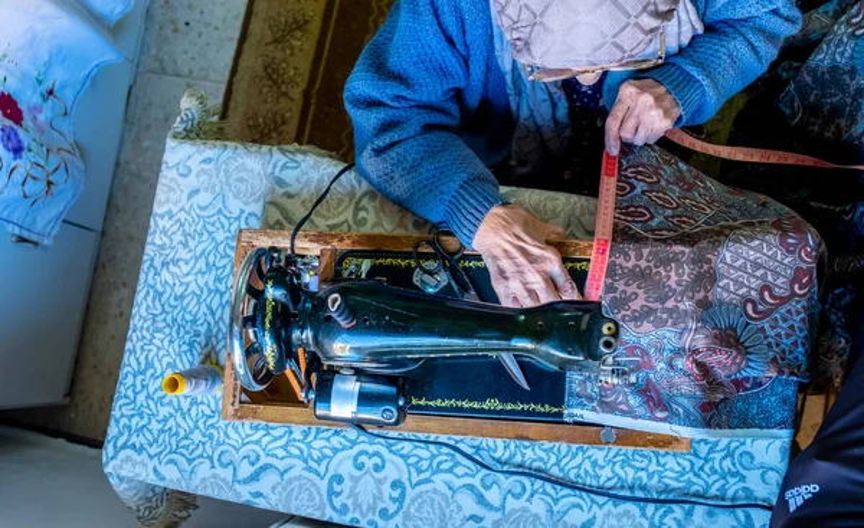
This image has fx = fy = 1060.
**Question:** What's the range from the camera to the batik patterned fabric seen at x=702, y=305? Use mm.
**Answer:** Close to 1155 millimetres.

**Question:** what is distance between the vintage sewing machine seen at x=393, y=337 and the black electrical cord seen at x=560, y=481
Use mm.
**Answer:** Roughly 330 millimetres.

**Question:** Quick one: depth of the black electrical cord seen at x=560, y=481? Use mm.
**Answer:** It's about 1215 millimetres away.

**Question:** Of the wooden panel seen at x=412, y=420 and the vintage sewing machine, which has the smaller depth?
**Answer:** The vintage sewing machine is closer.

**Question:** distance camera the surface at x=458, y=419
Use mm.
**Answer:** It's about 1163 millimetres away.

